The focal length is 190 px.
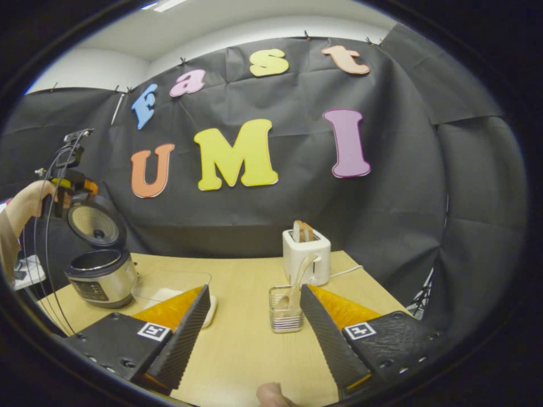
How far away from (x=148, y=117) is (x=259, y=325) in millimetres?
1258

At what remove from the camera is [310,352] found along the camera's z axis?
0.794 ft

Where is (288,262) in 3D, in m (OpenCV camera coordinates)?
(0.057, 0.207, 0.562)

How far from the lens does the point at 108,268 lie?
0.30 m

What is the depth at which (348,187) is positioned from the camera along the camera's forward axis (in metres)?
0.66

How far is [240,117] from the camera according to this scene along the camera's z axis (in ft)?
2.35

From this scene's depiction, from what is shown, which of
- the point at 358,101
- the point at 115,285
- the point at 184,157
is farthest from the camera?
the point at 184,157

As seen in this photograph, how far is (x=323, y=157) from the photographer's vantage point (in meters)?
0.65

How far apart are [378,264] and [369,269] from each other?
0.150ft

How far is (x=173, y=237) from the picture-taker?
0.83 m

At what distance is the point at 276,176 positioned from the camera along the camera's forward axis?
0.70 m

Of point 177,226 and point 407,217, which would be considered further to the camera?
point 177,226

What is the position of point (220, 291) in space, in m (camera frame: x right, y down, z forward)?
(-0.157, 0.313, 0.511)

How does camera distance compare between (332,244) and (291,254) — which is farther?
(332,244)

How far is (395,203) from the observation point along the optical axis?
62.8cm

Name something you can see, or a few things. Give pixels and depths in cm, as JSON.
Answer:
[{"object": "chopstick holder", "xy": [285, 317], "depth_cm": 32.2}]

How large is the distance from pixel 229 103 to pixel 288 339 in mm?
979

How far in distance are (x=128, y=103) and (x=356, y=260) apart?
1746mm
